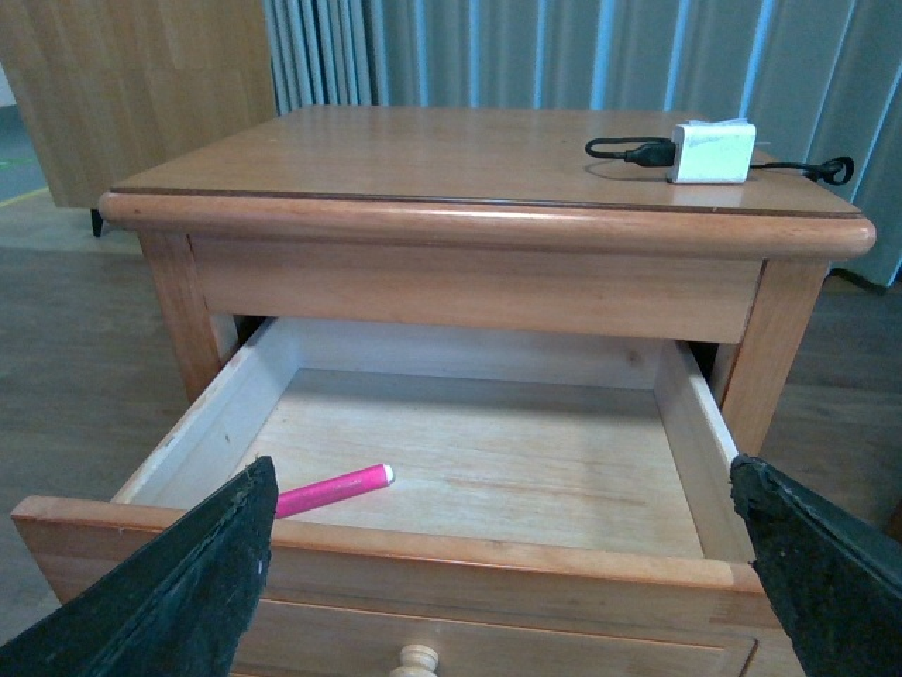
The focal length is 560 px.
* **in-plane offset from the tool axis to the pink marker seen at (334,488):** Left: 9.1 cm, then down: 21.3 cm.
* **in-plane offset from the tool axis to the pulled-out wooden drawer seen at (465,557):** Left: 0.2 cm, then down: 12.2 cm.
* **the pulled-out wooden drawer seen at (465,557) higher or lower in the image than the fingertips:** Lower.
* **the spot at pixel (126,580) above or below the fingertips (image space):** Below.
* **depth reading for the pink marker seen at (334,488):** 39.2 cm.
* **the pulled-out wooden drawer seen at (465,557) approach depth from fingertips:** 8.1 cm.
